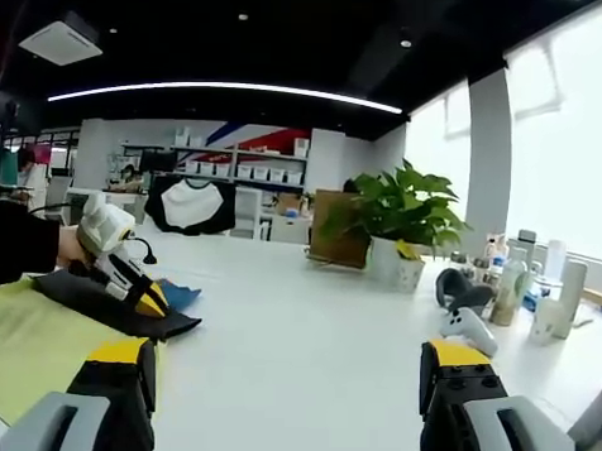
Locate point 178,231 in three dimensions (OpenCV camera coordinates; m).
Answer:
(-0.535, 0.028, 1.085)

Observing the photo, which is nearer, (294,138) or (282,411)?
(282,411)

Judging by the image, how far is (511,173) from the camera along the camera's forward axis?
176.7cm

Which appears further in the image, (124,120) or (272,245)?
(124,120)

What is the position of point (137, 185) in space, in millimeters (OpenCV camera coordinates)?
(-2737, -681, 3831)

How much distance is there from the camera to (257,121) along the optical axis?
5.211 m

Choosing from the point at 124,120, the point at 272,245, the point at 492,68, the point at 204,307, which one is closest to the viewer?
the point at 204,307

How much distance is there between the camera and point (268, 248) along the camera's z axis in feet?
3.428

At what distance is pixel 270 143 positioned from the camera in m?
5.259

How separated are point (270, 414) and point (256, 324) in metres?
0.200

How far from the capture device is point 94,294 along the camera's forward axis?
1.109 feet

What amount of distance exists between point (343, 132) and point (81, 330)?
18.636ft

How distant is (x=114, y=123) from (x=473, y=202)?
694.9cm

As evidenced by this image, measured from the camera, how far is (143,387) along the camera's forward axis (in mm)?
71

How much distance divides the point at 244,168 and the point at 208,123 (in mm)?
1346

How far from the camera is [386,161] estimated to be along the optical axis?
480.0cm

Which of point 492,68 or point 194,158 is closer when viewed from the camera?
point 492,68

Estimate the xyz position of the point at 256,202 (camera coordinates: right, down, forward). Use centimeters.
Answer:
(-41.4, -21.1, 243.6)

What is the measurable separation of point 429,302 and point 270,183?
4777 millimetres

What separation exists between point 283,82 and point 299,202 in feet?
6.399

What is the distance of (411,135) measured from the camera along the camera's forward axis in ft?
12.721

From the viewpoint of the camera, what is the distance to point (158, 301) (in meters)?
0.356

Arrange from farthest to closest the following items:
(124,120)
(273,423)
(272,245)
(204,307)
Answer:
1. (124,120)
2. (272,245)
3. (204,307)
4. (273,423)
